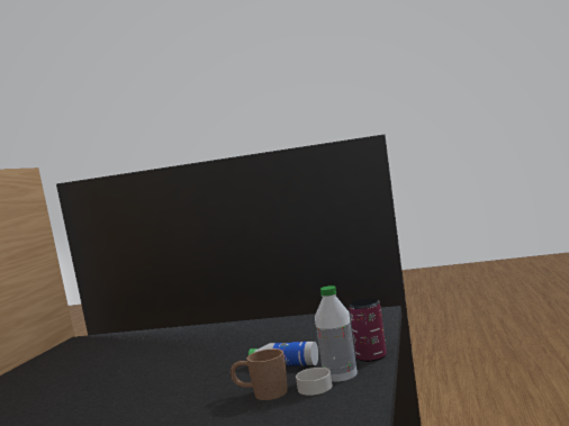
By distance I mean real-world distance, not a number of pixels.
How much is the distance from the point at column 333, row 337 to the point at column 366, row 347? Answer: 118 mm
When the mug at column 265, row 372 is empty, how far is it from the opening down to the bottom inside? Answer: 70 mm
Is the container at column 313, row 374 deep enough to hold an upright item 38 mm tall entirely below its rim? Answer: No
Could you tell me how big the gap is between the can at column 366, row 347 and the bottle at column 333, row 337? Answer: 38 mm
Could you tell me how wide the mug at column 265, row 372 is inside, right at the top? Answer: 64 mm
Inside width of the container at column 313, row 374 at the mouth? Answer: 62 mm
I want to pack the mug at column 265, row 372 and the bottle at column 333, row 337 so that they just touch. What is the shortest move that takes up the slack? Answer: 74 mm
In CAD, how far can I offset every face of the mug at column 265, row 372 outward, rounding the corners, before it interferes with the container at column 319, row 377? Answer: 18 mm
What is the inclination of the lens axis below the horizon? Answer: 4 degrees
